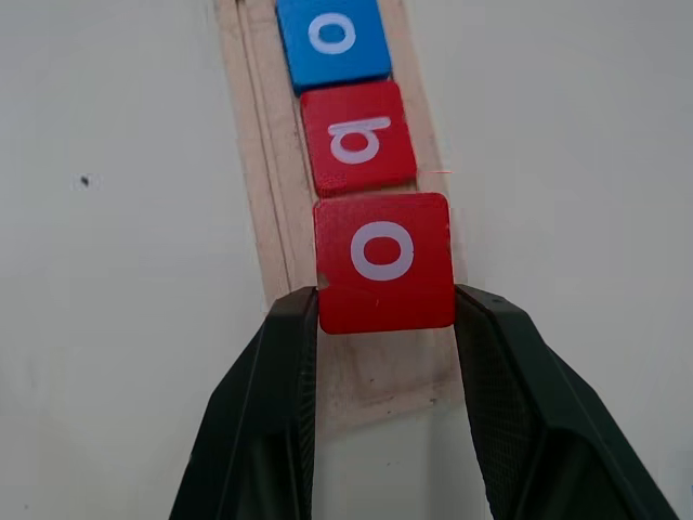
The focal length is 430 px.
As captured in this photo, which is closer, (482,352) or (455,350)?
(482,352)

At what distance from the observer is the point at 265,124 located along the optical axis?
12.8cm

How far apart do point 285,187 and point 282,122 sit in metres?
0.02

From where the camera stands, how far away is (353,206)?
0.10m

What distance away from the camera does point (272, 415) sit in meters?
0.06

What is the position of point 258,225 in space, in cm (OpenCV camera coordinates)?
(-2.4, -1.0, 12.6)

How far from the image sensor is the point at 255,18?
5.17 inches

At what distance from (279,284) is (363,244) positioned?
0.127 ft

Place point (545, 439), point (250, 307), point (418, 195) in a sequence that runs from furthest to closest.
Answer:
point (250, 307)
point (418, 195)
point (545, 439)

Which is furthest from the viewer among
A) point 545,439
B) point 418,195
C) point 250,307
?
point 250,307

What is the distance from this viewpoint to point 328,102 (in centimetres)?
12.4

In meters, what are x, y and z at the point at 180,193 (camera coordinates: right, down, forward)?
(-0.048, -0.019, 0.127)

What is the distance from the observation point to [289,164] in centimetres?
12.7

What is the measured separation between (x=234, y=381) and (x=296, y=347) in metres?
0.01

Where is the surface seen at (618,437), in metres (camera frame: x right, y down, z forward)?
(0.040, 0.025, 0.060)

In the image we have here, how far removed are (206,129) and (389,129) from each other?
0.06m

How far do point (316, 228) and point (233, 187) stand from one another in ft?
0.14

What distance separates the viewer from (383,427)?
119 mm

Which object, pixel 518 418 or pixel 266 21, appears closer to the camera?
pixel 518 418

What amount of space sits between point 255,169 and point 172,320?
0.05 m

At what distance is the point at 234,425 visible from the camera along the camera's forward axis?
6.2 cm

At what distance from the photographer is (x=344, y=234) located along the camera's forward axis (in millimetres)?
95

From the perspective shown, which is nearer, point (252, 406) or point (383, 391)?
point (252, 406)
